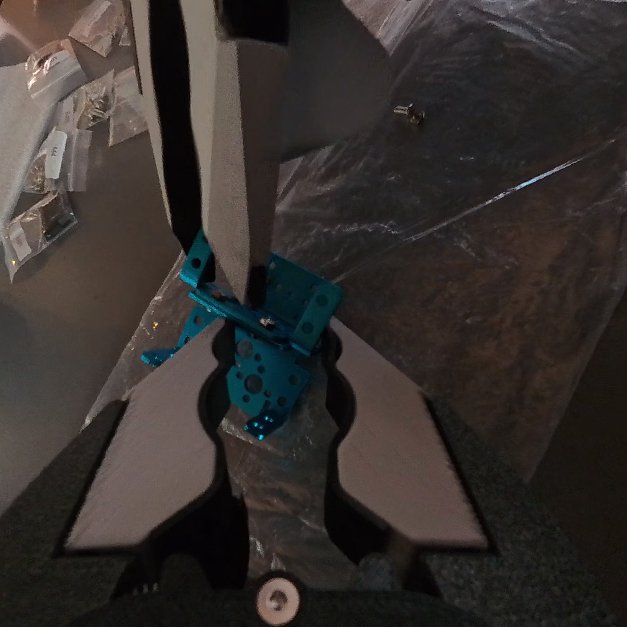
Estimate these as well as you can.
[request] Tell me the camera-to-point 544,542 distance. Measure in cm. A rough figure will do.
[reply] 6
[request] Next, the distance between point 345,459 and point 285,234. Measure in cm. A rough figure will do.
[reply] 12
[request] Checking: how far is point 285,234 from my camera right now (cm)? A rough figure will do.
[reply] 18
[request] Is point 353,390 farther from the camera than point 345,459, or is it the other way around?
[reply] point 353,390
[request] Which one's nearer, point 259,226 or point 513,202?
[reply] point 259,226
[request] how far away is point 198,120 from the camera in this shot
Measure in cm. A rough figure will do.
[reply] 10
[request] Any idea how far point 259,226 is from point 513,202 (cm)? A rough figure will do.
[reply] 10
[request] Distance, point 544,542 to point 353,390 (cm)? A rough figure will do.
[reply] 5
